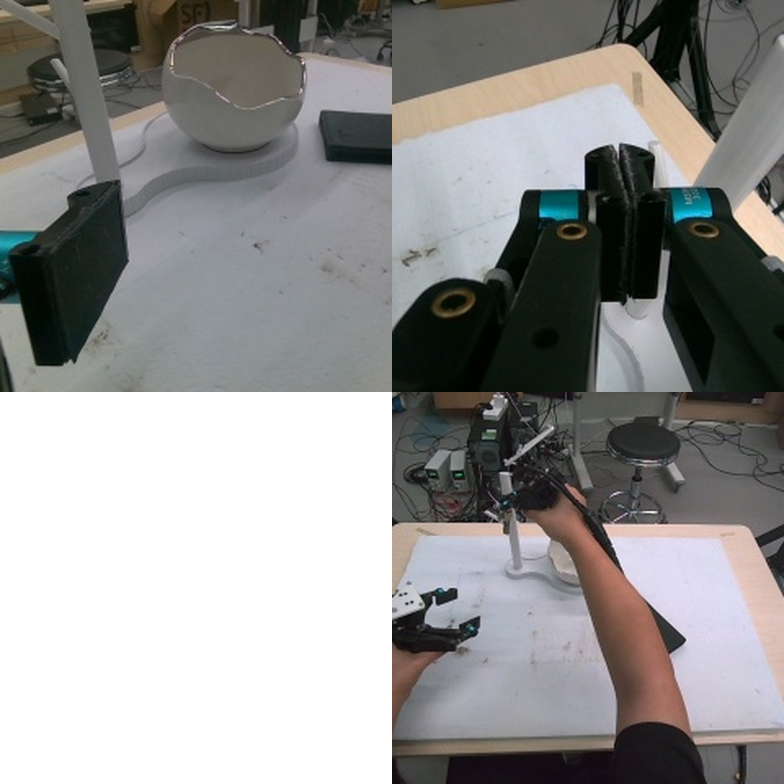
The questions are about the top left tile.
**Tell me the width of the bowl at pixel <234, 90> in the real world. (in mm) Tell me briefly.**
130mm

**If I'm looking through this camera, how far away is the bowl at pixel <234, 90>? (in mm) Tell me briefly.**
Looks like 386mm.

